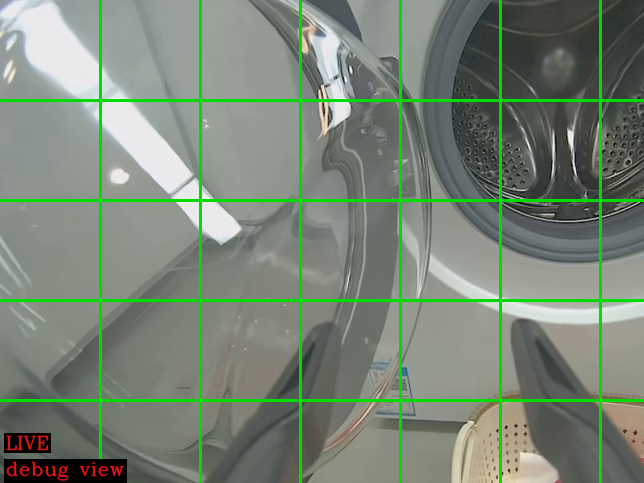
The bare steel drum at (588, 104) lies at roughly 658 millimetres from the camera.
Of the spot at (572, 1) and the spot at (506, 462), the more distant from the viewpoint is the spot at (572, 1).
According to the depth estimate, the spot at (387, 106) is 273 millimetres from the camera.
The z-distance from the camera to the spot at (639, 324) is 437 millimetres.
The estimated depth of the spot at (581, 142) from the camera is 688 millimetres.
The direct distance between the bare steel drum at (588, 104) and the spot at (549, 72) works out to 83 millimetres.
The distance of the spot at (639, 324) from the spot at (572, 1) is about 484 millimetres.
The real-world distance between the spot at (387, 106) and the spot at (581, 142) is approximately 582 millimetres.
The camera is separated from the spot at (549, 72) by 664 millimetres.
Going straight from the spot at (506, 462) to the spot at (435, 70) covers 485 millimetres.
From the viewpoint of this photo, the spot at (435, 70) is 414 millimetres away.
